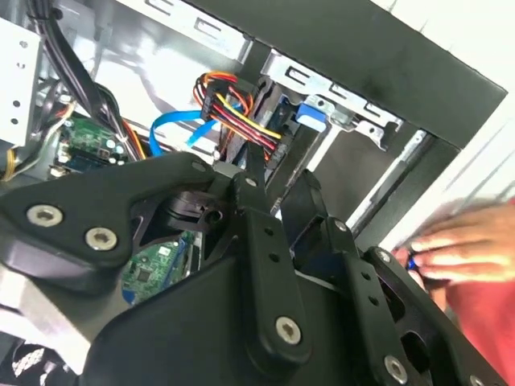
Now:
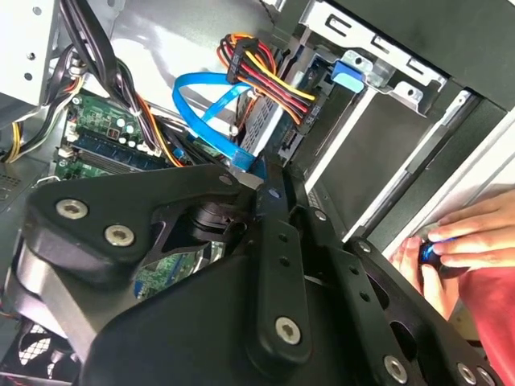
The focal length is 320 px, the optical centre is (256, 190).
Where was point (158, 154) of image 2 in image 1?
hidden
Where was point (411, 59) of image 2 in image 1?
[368, 103]
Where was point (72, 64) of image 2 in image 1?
[62, 92]
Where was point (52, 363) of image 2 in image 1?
[45, 373]
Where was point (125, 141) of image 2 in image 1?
[115, 161]
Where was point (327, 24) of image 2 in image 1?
[287, 74]
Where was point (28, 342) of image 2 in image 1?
[23, 352]
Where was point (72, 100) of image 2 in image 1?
[64, 124]
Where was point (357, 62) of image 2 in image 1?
[320, 104]
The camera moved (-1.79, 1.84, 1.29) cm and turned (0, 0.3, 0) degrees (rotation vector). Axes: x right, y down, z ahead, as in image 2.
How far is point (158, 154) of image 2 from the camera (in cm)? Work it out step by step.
Same point in image 1: hidden, so can't triangulate
Depth ≈ 31.3 cm
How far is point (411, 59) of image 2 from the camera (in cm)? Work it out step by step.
Same point in image 1: (368, 103)
Lens distortion: small
Corrected for the turn = (368, 103) rotated by (0, -0.3, 0) degrees = (366, 103)
Parallax in x = 366 − 411 = -45 px
Pixels from centre = 366 − 256 = 110 px
Depth = (focal length × move right − pixels from centre × move ahead) / parallax = (320 × (-1.79) − 110 × 1.29) / (-45) = (-572.8 − 141.9) / (-45) = -714.7 / (-45) = 15.9 cm
